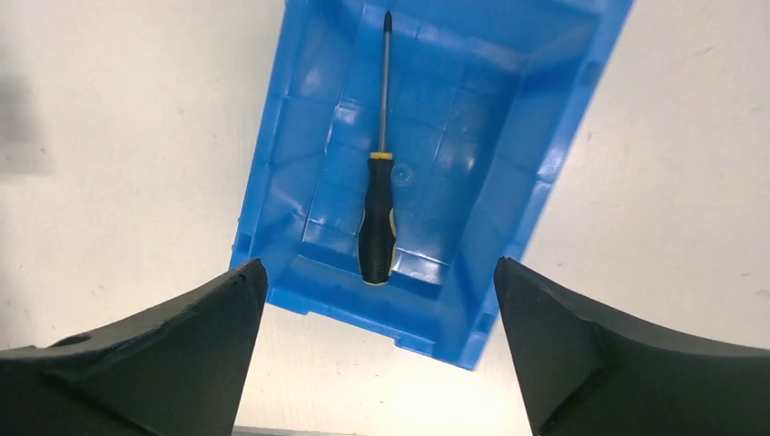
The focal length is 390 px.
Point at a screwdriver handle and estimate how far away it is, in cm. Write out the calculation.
Pixel: (378, 224)
Endpoints: (375, 284), (380, 153)
Apparent size = sqrt((380 - 375)^2 + (284 - 153)^2) = 131 px
Actual size: about 10.1 cm
Depth = focal length * actual size / apparent size = 390 * 10.1 / 131 = 30.1 cm
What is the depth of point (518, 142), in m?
0.24
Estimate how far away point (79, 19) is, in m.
0.31
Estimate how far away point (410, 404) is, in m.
0.36
